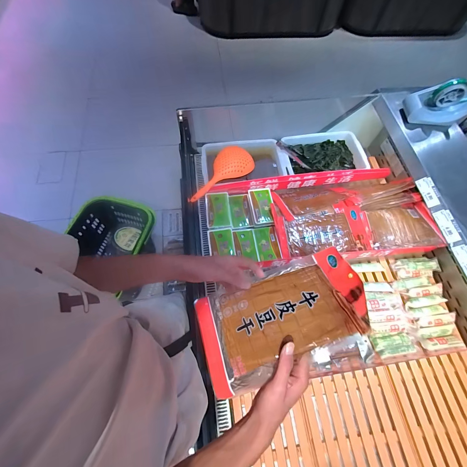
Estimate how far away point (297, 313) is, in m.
0.41
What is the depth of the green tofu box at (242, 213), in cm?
94.2
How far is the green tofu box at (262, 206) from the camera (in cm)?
91.7
